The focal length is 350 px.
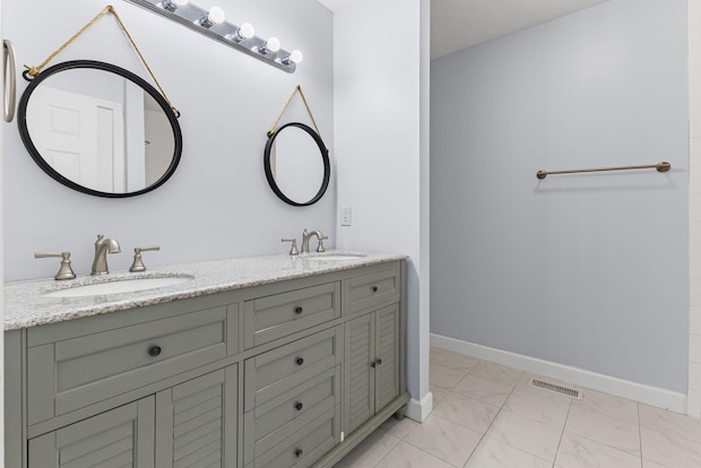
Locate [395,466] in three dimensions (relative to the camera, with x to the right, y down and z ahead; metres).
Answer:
(0.19, 1.00, 1.52)

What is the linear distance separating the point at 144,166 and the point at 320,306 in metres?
0.87

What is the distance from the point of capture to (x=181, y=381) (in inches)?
37.2

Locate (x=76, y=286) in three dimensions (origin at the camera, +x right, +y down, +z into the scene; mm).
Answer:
(-860, 165, 1113)

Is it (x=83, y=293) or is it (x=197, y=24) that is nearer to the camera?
(x=83, y=293)

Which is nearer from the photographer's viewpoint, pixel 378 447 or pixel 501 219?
pixel 378 447

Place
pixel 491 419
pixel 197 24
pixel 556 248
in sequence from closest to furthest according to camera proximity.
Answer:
1. pixel 197 24
2. pixel 491 419
3. pixel 556 248

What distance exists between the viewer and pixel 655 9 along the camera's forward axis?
76.8 inches

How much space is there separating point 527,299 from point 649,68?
1.54 m

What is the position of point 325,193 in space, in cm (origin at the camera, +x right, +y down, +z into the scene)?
(-16, -25, 216)

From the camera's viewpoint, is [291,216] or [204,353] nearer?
[204,353]

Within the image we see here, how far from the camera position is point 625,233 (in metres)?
2.07

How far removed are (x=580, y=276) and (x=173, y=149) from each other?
2409 millimetres

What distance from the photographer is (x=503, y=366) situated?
2.52 m

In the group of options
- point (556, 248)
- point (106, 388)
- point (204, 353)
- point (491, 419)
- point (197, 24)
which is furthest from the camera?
point (556, 248)

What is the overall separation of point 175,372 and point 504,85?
8.63ft

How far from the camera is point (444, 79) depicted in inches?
110

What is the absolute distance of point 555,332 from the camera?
7.65 feet

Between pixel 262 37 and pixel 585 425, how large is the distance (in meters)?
2.59

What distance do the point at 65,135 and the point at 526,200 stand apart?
98.9 inches

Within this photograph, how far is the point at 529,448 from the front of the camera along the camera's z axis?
1.62m

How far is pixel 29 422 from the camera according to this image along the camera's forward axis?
707mm

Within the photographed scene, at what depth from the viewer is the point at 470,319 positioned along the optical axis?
8.86 feet
